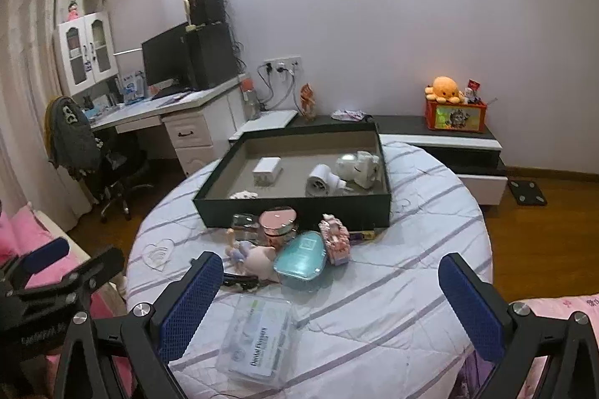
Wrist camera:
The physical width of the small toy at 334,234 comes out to 2.8 cm.
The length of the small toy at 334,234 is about 5.8 cm.
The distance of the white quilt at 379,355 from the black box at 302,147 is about 41.8 cm.
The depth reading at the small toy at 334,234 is 27.1 cm.
